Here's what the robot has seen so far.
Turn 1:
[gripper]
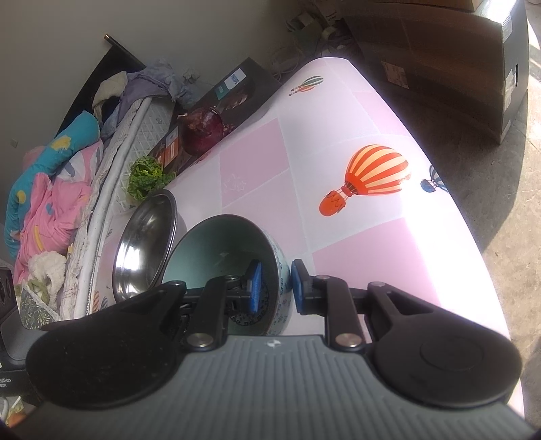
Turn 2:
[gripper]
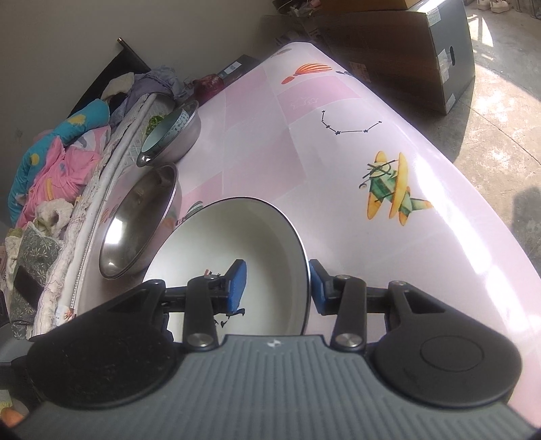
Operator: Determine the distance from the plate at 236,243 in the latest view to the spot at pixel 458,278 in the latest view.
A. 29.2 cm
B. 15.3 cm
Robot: B. 15.3 cm
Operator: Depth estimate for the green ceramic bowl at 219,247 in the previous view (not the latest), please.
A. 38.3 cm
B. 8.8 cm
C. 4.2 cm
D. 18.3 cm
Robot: D. 18.3 cm
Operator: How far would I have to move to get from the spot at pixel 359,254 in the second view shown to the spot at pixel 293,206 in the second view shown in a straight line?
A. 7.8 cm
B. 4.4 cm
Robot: A. 7.8 cm
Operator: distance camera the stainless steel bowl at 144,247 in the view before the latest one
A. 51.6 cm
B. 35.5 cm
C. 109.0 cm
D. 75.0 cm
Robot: B. 35.5 cm
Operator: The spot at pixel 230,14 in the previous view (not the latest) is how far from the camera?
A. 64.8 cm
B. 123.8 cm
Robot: B. 123.8 cm
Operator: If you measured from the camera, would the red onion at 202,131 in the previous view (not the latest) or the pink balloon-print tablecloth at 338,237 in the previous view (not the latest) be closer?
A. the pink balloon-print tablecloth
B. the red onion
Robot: A. the pink balloon-print tablecloth
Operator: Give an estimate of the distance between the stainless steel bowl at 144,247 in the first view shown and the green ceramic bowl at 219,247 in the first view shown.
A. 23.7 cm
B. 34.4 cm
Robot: A. 23.7 cm
